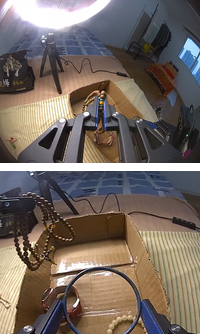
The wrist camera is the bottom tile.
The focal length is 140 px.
### Say the depth of the striped cloth located at 188,277. (in centimetres) Digits only.
20.1

### Report the depth value at the point at 99,248. (in centimetres) Digits only.
27.6

### Estimate the distance between the camera and the point at 162,221. (in centimetres) Digits only.
33.8

### Please estimate how far the brown-strap watch located at 51,295 lies from the striped cloth located at 188,277. (in centimetres) Digits only.
23.4

### Could you estimate how far the brown-strap watch located at 51,295 is from the camera? (in centimetres) Digits only.
19.1

### How far does the camera sit from the box located at 148,260? (in centimetres) Digits only.
17.4

### Based on this photo, what's the distance between the box located at 148,260 and the point at 17,333? (in centimetres) Digits only.
16.7

